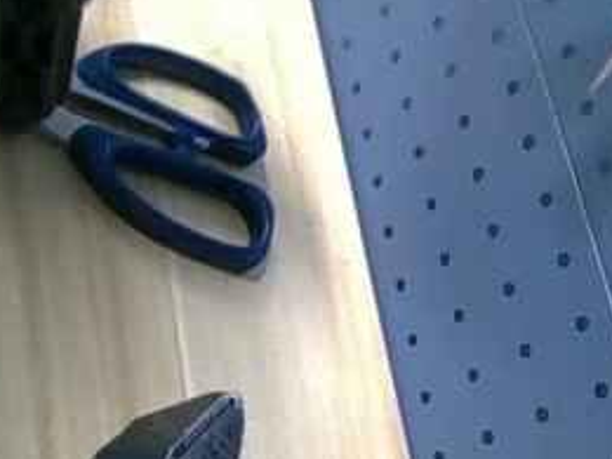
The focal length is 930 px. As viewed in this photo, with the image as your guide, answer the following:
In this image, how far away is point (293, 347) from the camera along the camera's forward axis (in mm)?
349

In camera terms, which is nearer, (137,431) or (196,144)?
(137,431)

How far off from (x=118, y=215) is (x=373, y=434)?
0.127 m

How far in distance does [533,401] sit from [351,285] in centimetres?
9.6

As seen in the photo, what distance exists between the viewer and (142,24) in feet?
1.236

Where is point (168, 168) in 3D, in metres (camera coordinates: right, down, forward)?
(-0.047, -0.021, 0.333)

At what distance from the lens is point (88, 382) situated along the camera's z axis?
0.923 feet

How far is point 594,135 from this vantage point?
326 millimetres

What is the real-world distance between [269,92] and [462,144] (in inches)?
3.45

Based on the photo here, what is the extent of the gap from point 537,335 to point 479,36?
0.408 feet

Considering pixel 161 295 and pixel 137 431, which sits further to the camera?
pixel 161 295

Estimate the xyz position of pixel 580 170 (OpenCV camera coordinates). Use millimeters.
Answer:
(97, -21, 327)

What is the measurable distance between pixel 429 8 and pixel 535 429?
0.183 meters

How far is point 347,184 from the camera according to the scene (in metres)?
0.412

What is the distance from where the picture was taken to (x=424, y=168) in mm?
384

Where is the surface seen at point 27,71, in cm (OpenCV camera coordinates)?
(-8.1, -4.5, 28.4)

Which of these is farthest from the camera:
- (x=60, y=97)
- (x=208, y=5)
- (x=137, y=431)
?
(x=208, y=5)

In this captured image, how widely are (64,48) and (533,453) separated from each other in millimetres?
201

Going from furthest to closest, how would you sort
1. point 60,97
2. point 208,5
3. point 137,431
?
point 208,5
point 60,97
point 137,431

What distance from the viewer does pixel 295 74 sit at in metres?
0.425

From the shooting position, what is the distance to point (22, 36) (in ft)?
0.898

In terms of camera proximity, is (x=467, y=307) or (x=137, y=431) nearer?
(x=137, y=431)

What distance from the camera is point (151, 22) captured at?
381mm
